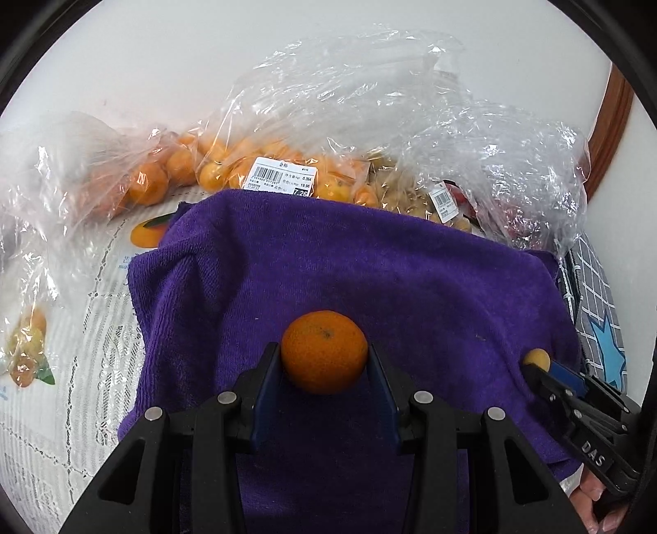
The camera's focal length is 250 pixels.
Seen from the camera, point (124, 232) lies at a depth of 16 cm.
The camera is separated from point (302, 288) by 16 cm.
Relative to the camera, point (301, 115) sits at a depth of 20 cm.
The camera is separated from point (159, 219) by 17 cm.
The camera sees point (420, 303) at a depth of 17 cm.
